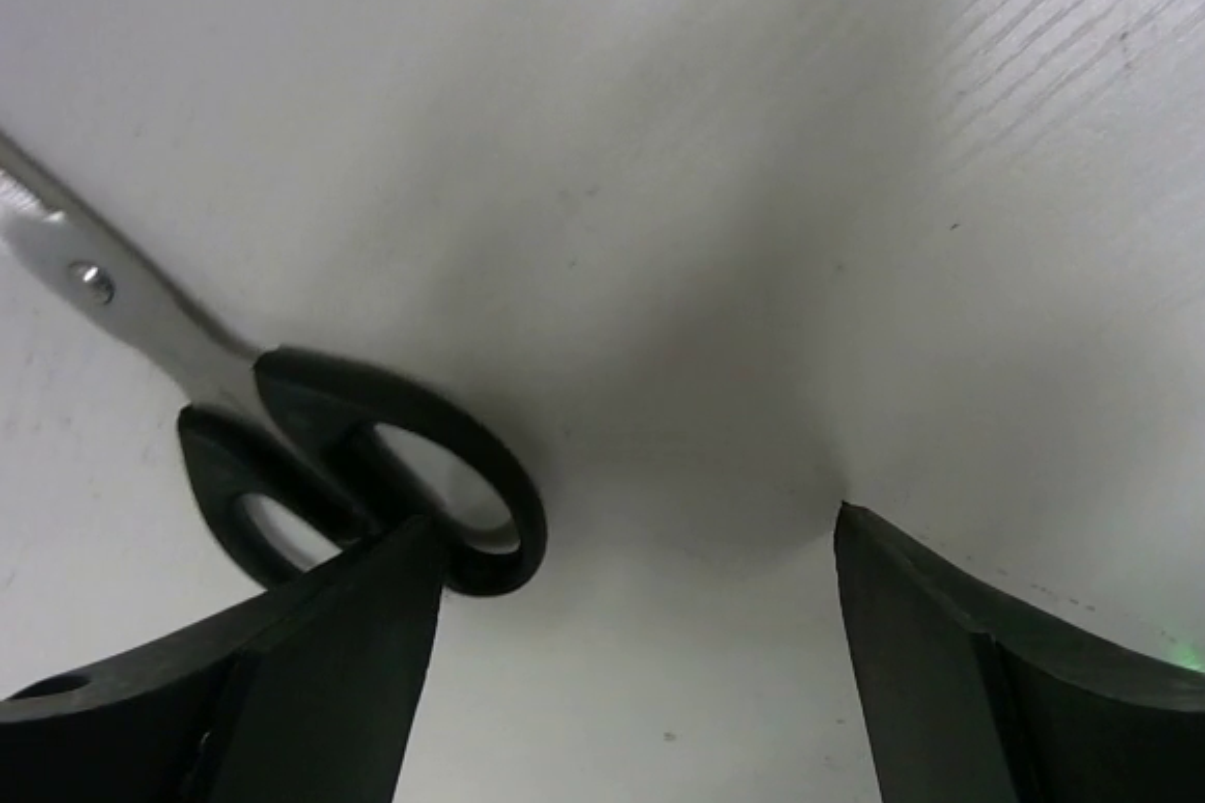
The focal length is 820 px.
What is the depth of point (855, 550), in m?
0.13
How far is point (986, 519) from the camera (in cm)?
15.6
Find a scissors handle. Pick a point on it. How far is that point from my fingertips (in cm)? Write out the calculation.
Where the fingertips would meet: pixel (638, 527), depth ≈ 14.9 cm
Scissors handle: pixel (328, 403), depth ≈ 13.6 cm
Forward = object depth - fingertip depth = 13.6 - 14.9 = -1.3 cm
Right of the fingertips ≈ -5.1 cm
Down from the fingertips ≈ -2.2 cm
Distance = √(forward² + right² + down²) = √((-1.3)² + (-5.1)² + (-2.2)²) = 5.7 cm
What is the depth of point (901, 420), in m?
0.14
